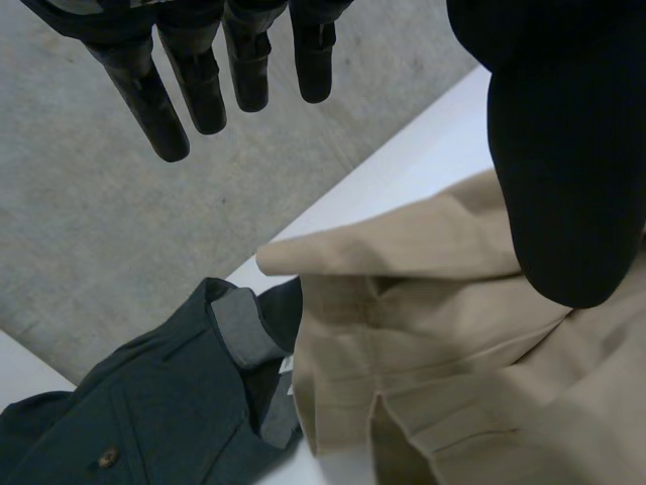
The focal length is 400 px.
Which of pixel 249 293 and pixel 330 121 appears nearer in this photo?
pixel 249 293

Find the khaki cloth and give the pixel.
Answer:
[455, 353]

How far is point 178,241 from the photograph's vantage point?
2.055 feet

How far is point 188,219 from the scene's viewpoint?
0.626 meters

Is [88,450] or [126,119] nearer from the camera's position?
[88,450]

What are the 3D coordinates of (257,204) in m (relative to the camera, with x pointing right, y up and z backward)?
(-0.110, 0.069, -0.660)

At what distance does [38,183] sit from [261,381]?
45.4 cm

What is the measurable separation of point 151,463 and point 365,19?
68.8 cm

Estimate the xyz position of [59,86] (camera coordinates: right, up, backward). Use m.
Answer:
(-0.360, 0.217, -0.533)

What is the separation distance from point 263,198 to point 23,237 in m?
0.347

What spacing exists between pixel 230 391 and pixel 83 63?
50.4cm

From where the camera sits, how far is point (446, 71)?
2.414 ft

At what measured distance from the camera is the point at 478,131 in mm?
490

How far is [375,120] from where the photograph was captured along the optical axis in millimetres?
705

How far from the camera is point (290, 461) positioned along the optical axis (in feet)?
0.832

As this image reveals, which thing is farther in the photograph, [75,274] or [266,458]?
[75,274]

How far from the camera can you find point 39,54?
52.0 centimetres

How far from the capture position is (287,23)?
0.622m
